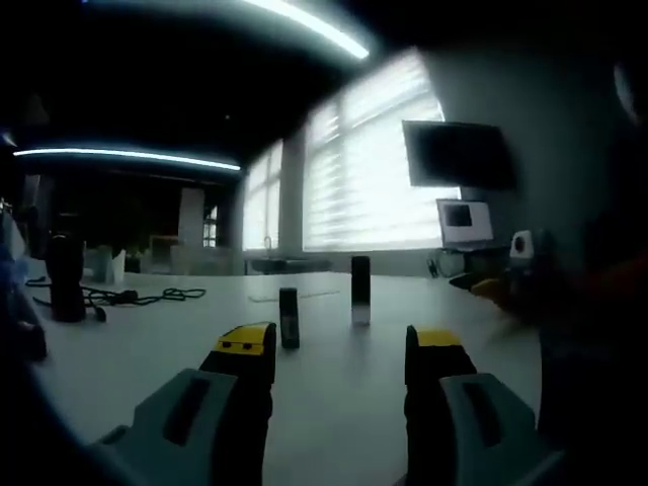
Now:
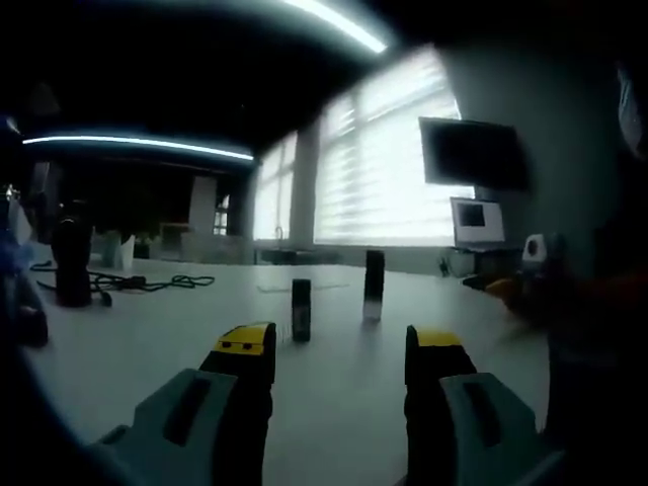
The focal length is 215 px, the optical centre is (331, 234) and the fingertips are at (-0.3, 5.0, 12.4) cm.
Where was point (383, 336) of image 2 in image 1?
[373, 340]
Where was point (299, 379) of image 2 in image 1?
[291, 384]
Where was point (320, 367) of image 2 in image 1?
[314, 372]
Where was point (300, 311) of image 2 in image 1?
[289, 319]
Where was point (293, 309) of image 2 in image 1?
[281, 318]
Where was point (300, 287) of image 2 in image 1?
[287, 295]
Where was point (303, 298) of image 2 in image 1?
[291, 306]
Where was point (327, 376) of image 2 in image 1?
[319, 380]
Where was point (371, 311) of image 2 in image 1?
[360, 316]
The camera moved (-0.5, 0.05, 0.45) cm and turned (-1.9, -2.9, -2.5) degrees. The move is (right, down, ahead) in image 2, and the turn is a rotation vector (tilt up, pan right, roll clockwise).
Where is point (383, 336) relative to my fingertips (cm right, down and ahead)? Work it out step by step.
Same point in image 1: (373, 340)
Lens distortion: small
With the camera's turn undone = (373, 340) rotated by (1.9, 2.9, 2.5) degrees = (379, 334)
Shift in x = 379 − 383 = -4 px, too small to triangulate
Estimated depth ≈ 27.3 cm
Right of the camera ≈ 7.4 cm
Down from the camera ≈ 14.4 cm
Offset = (right, down, depth) − fingertips = (7.4, 14.4, 27.3) − (-0.3, 5.0, 12.4) = (7.7, 9.4, 14.9) cm
Would closing now pinch that exact spot? no
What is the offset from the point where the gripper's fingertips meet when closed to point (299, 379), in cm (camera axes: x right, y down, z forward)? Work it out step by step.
Same point in image 1: (291, 384)
Lens distortion: too large to triangulate
Estimated depth ≈ 16.6 cm
Right of the camera ≈ -3.0 cm
Down from the camera ≈ 13.5 cm
Offset = (right, down, depth) − fingertips = (-3.0, 13.5, 16.6) − (-0.3, 5.0, 12.4) = (-2.7, 8.5, 4.2) cm
Would closing now pinch that exact spot? no
